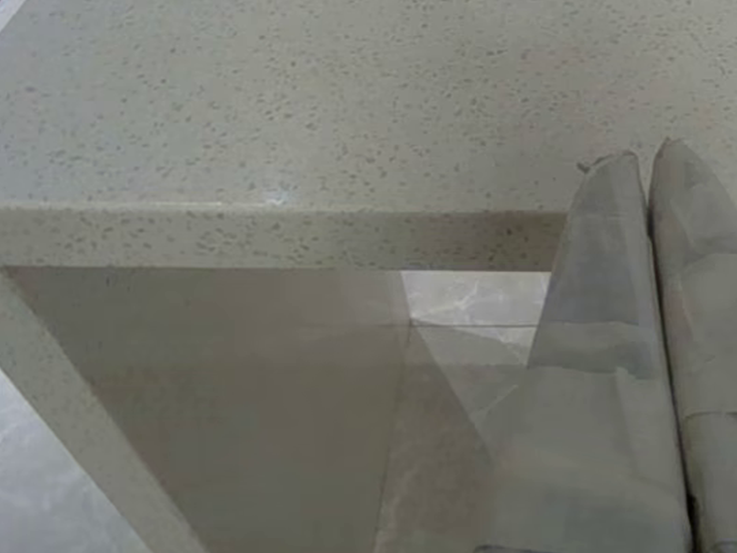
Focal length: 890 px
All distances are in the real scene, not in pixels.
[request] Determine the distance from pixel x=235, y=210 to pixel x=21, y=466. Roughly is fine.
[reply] 116 cm.
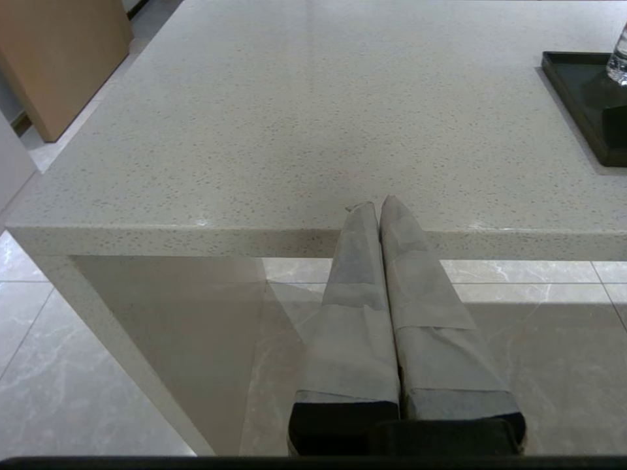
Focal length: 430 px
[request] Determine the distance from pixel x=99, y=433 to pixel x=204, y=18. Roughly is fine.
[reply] 107 cm.
